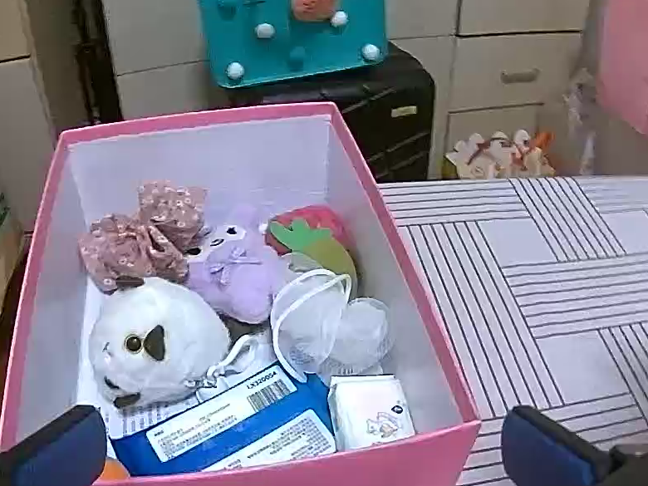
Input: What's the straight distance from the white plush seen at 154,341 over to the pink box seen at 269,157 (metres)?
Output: Straight line: 0.186 metres.
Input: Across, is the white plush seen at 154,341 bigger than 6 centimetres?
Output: Yep
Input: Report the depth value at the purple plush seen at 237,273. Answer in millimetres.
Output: Depth: 407 millimetres.
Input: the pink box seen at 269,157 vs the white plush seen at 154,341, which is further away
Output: The pink box is further.
